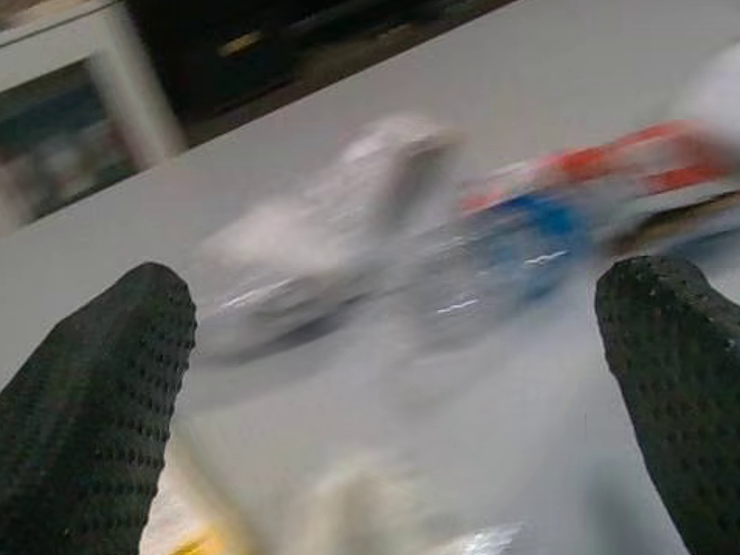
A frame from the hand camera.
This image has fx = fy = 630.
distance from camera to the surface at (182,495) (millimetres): 246
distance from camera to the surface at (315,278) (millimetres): 334
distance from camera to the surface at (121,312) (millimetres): 77
